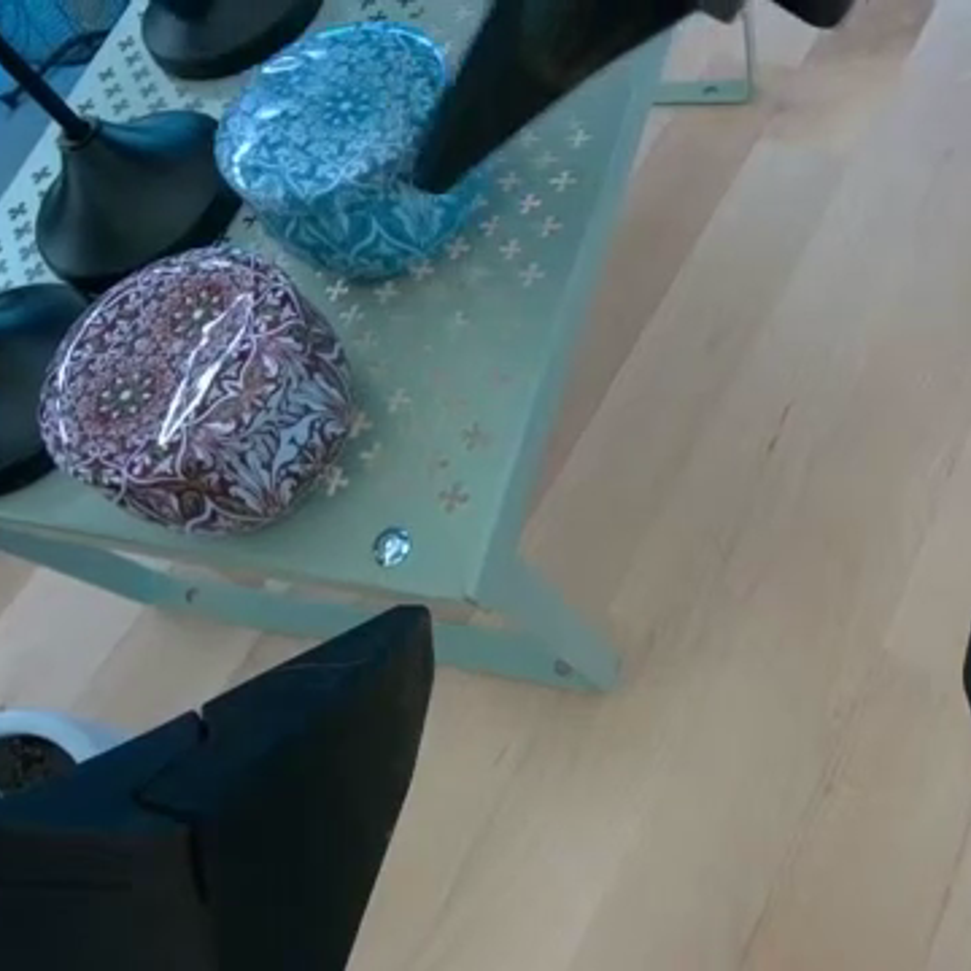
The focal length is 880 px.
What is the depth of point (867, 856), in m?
0.274
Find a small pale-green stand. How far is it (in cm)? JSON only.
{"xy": [513, 351], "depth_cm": 21.8}
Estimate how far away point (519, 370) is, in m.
0.215
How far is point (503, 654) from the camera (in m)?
0.332
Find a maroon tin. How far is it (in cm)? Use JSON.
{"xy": [198, 387], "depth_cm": 17.9}
